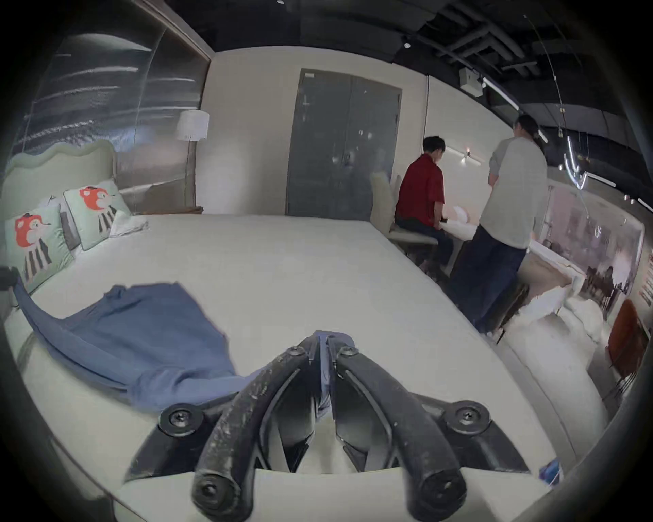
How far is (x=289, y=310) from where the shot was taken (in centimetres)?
36.3

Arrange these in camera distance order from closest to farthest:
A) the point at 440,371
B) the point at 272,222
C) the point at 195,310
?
the point at 440,371
the point at 195,310
the point at 272,222

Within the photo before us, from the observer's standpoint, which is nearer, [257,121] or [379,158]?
[257,121]

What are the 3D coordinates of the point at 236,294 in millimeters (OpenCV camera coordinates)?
(-194, 71, 384)

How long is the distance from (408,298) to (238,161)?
2.579m

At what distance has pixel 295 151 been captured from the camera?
2227mm

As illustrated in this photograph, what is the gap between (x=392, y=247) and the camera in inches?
30.86

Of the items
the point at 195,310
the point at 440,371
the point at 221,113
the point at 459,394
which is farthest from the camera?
the point at 221,113

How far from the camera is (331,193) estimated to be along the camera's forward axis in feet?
8.303

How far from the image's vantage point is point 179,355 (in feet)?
0.677

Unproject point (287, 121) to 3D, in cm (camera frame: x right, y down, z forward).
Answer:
(-50.1, -179.6, 202.5)

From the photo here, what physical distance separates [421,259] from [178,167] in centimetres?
284.8

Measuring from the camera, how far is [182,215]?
942mm

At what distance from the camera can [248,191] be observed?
7.667ft

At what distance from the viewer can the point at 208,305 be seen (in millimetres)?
335

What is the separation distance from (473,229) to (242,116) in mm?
3204

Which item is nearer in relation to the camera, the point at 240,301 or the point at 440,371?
the point at 440,371

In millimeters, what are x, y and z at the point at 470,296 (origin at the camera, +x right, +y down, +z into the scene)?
(963, 237, 1046)

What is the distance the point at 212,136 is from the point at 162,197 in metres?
1.072

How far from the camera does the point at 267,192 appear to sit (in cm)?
239.9

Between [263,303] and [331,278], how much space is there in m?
0.193

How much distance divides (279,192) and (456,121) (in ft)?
9.963

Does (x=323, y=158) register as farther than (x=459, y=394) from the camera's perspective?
Yes
